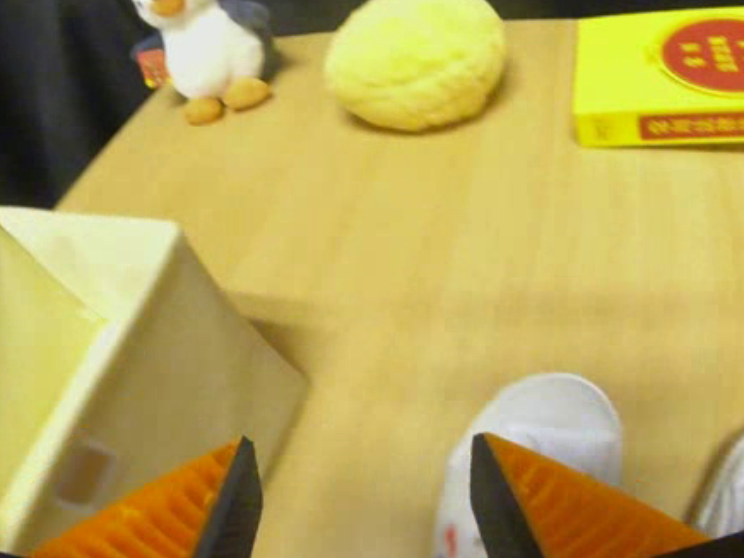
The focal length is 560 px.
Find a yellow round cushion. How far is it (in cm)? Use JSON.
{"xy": [418, 55], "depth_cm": 42.3}
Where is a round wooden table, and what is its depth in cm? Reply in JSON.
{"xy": [611, 262], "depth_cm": 34.5}
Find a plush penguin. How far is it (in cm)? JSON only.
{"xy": [202, 33], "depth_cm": 55.8}
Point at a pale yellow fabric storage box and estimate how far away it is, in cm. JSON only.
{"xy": [62, 367], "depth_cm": 37.9}
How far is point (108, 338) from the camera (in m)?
0.21
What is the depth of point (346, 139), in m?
0.51
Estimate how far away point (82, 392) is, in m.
0.19
